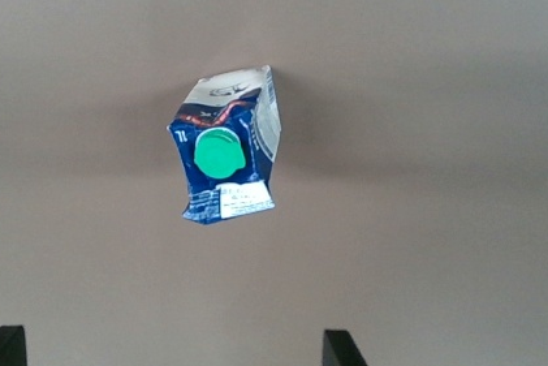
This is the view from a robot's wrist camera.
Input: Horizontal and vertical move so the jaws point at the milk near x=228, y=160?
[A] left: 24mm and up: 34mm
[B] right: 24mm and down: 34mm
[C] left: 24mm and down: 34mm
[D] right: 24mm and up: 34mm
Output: D
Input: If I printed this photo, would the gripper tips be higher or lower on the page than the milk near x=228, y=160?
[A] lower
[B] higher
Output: A
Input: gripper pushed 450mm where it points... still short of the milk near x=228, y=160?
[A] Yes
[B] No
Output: B
